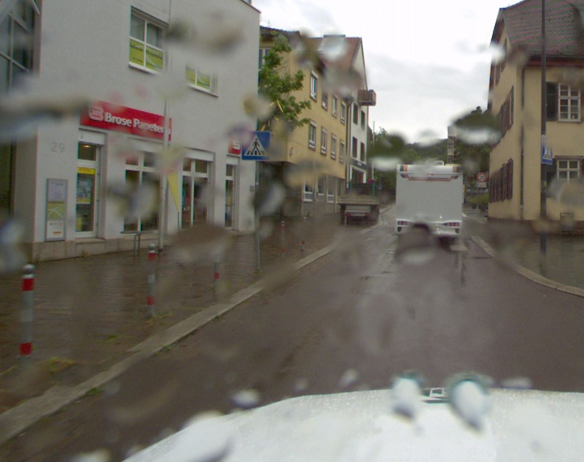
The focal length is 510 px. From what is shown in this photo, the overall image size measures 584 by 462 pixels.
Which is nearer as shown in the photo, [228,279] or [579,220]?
[228,279]

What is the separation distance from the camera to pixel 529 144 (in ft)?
60.3

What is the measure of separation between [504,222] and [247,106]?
11.9 m

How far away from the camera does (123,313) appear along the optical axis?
704cm

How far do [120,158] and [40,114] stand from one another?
2.23m

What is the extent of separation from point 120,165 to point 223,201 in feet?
14.2

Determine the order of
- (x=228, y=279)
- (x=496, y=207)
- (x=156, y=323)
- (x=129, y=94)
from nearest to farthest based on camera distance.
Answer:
(x=156, y=323)
(x=228, y=279)
(x=129, y=94)
(x=496, y=207)

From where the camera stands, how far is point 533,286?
25.9 ft

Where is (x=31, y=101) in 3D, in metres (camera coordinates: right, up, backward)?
(-5.37, 2.85, -12.97)

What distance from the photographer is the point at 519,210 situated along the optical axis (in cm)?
1857

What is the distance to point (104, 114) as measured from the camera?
14.3 meters

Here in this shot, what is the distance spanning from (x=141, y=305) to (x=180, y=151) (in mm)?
10318

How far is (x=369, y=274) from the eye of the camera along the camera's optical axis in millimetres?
10437

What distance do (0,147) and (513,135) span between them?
16400 mm

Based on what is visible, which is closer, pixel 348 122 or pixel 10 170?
pixel 10 170

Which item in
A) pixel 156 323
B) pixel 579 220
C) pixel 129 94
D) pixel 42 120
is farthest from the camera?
pixel 579 220

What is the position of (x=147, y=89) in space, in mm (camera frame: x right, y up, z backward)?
(-3690, 3902, -15478)

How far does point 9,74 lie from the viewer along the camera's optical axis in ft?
42.3

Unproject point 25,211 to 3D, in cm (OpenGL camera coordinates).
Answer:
(-546, 49, -1318)

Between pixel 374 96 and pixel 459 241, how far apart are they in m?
33.6

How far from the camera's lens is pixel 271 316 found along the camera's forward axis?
22.8 ft

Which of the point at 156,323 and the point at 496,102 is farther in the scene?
the point at 496,102

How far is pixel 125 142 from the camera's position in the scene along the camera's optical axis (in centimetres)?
1492
